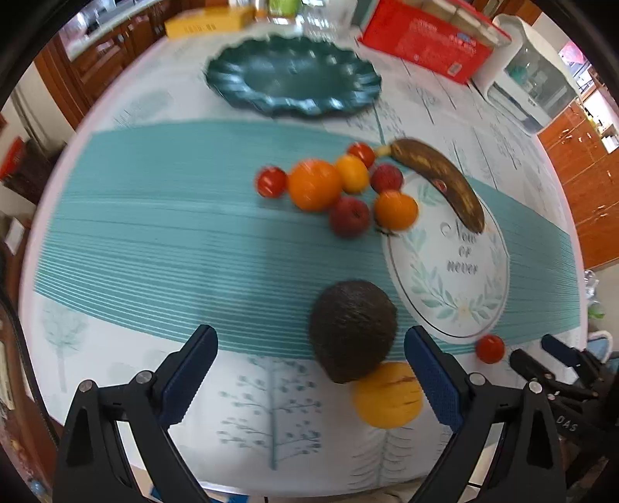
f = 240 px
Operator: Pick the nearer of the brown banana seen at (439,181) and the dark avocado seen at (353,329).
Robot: The dark avocado is closer to the camera.
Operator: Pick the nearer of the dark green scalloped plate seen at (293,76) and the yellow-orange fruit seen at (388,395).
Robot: The yellow-orange fruit is closer to the camera.
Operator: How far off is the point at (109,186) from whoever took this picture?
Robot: Roughly 18.6 cm.
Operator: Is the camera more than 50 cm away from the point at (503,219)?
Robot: no
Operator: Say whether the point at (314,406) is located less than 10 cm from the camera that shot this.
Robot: no
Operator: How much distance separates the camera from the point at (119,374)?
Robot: Around 14.6 cm.
